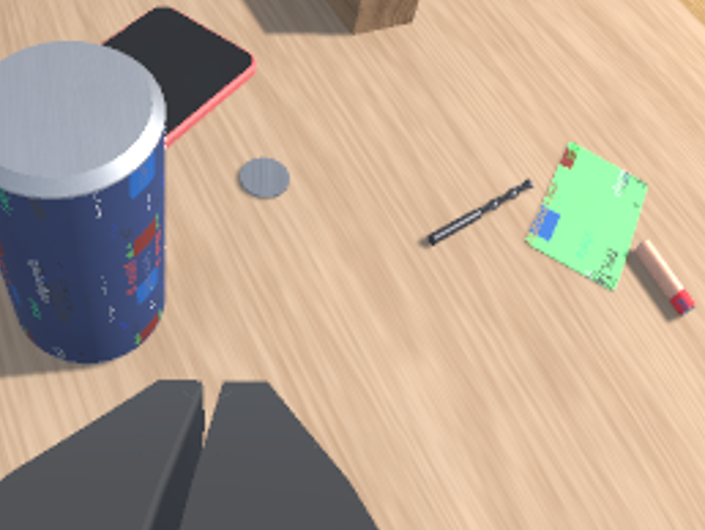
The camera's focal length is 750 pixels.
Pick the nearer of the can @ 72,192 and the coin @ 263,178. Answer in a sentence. The can is in front.
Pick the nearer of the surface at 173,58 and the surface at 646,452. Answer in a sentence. The surface at 646,452 is in front.
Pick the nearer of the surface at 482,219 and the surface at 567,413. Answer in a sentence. The surface at 567,413 is in front.
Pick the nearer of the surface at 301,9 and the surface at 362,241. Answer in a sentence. The surface at 362,241 is in front.
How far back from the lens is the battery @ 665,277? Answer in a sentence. I'd estimate 37.1 centimetres.
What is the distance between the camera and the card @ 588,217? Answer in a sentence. I'd say 39.4 centimetres.
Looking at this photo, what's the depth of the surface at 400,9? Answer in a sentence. That's 43.9 centimetres.
